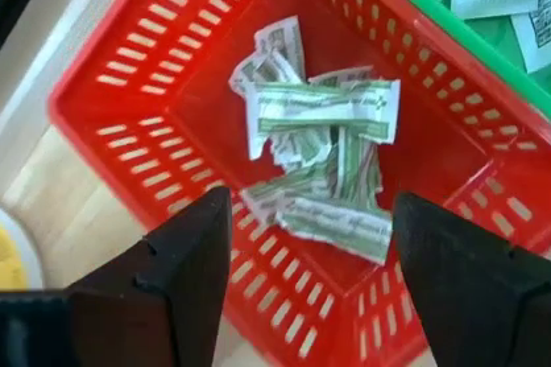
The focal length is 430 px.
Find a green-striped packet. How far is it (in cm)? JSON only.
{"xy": [322, 221], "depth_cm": 17.3}
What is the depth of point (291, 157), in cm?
17.7
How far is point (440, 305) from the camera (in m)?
0.082
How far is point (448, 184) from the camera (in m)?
0.173
